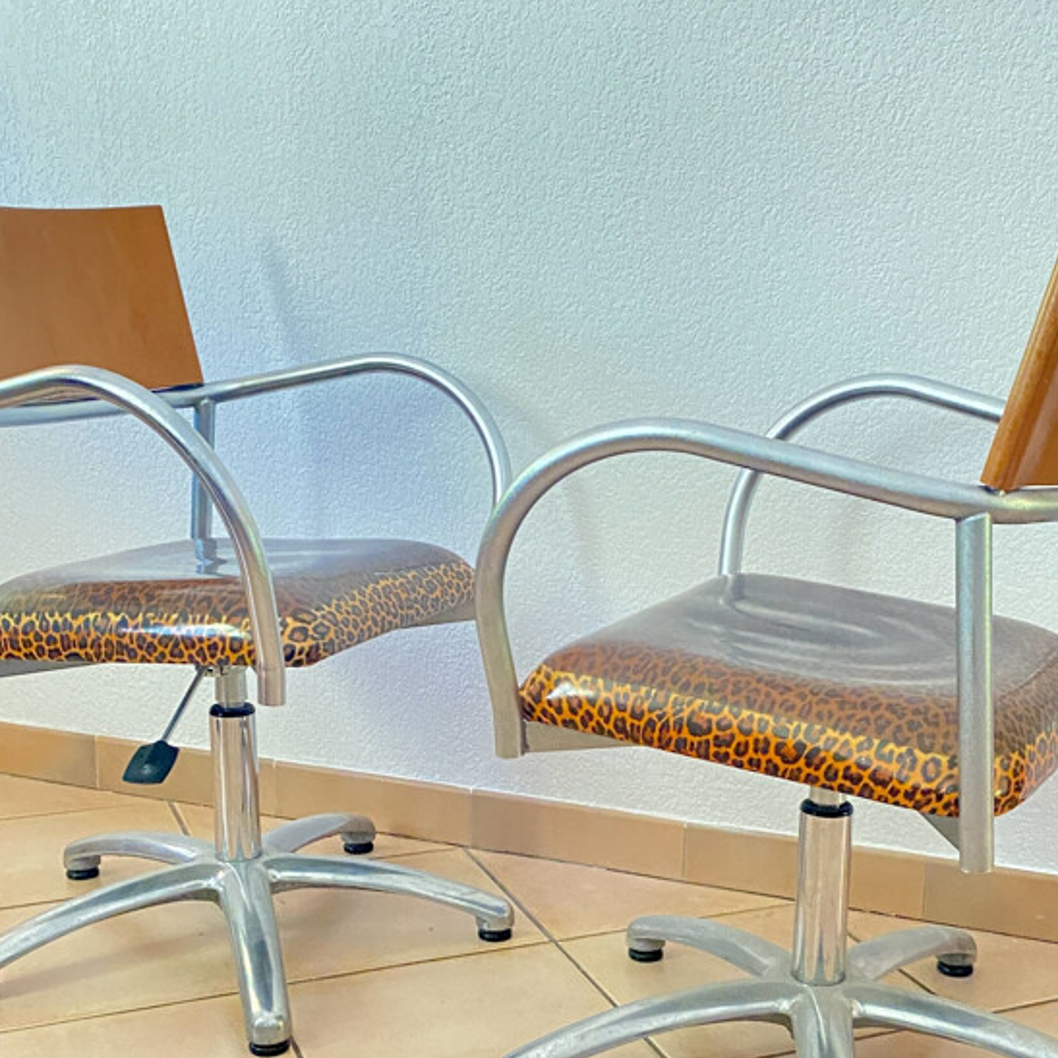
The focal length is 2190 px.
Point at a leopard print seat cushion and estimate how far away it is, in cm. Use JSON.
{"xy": [817, 689], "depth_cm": 177.7}
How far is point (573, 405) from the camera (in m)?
2.574
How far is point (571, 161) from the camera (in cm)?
249.7
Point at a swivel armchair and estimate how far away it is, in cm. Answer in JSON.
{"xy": [873, 683], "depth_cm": 179.9}
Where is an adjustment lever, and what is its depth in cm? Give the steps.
Position in the image: (161, 749)
Edge pixels: (138, 784), (205, 668)
Apparent size = sqrt((205 - 138)**2 + (784 - 668)**2) = 134 px
Real size ~ 14.1 cm
Distance = focal length * real size / apparent size = 2190 * 14.1 / 134 = 230.4 cm
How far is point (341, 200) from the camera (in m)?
2.623
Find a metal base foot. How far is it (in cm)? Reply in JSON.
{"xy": [822, 1043], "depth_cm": 200.5}
